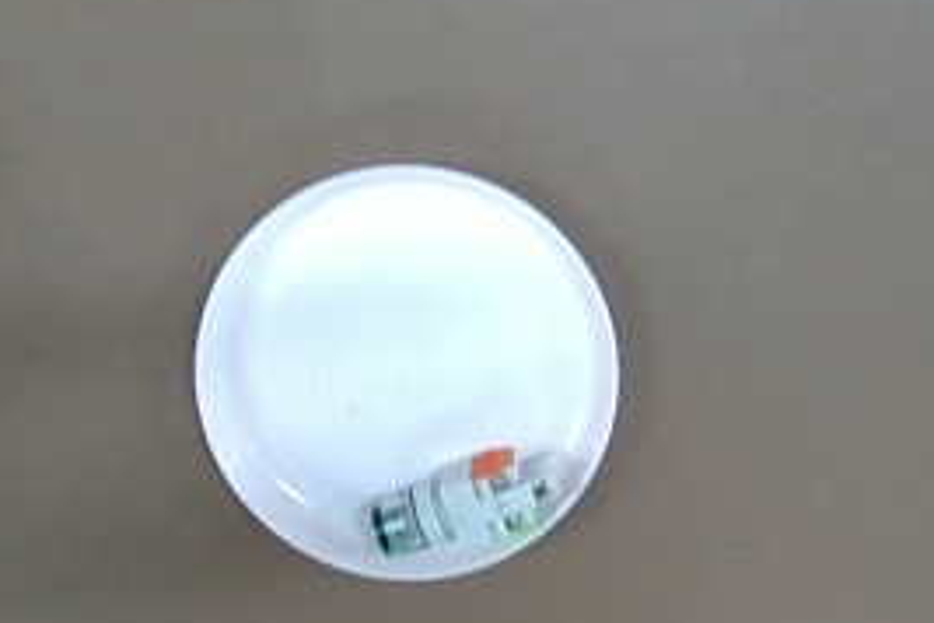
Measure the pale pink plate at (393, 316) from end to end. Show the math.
True span: about 18.4 cm
Opposite edges: (258, 224), (558, 523)
Span in pixels = sqrt((558 - 258)^2 + (523 - 224)^2) = 424 px
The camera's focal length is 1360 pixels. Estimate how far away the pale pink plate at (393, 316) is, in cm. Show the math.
Distance from the camera = focal length * true span / span in pixels = 1360 * 18.4 / 424 = 59.0 cm
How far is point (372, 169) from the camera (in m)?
0.592
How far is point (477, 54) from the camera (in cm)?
58.3
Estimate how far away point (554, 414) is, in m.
0.606
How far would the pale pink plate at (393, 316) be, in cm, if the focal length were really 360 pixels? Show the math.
Distance from the camera = focal length * true span / span in pixels = 360 * 18.4 / 424 = 15.6 cm
